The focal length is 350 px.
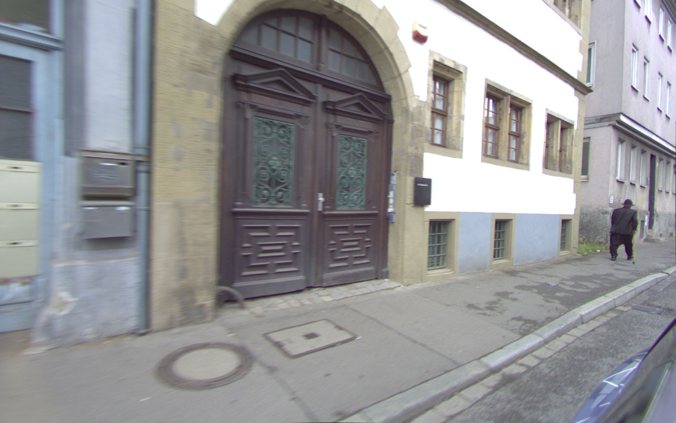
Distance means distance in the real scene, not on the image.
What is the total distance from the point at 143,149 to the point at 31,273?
1.38 metres

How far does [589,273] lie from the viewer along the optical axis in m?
7.30

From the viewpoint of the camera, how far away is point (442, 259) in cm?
639

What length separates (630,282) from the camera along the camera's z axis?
6695 millimetres

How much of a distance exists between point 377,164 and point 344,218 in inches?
40.1

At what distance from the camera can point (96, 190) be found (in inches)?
120

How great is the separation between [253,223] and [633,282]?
23.8 ft

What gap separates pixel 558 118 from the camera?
9095 millimetres

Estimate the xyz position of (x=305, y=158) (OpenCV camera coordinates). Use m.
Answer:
(-0.37, -0.63, 4.66)

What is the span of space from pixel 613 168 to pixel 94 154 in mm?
14512

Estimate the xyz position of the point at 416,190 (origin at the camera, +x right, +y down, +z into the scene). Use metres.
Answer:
(1.32, -0.26, 5.53)

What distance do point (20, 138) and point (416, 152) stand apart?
477 cm

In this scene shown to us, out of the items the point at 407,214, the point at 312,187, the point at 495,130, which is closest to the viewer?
the point at 312,187

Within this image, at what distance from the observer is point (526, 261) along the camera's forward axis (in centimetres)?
795

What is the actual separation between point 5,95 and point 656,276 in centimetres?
1077

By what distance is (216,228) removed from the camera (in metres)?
3.89

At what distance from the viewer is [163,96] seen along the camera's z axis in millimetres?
3292

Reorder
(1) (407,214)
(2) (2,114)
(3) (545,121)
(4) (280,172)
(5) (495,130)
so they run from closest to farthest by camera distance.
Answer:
(2) (2,114), (4) (280,172), (1) (407,214), (5) (495,130), (3) (545,121)

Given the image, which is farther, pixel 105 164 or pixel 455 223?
pixel 455 223

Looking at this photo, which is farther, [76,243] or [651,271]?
[651,271]

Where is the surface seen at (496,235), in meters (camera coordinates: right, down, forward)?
(3.34, 0.55, 7.16)

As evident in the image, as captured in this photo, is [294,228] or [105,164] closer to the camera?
[105,164]

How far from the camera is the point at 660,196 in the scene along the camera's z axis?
15.8 metres
